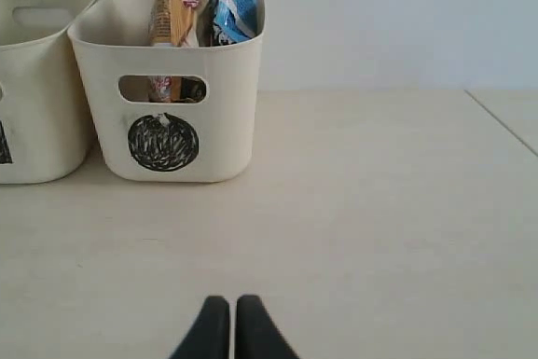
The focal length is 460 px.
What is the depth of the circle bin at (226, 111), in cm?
42.5
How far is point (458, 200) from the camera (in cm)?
45.1
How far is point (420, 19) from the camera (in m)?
0.621
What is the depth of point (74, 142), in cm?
48.1
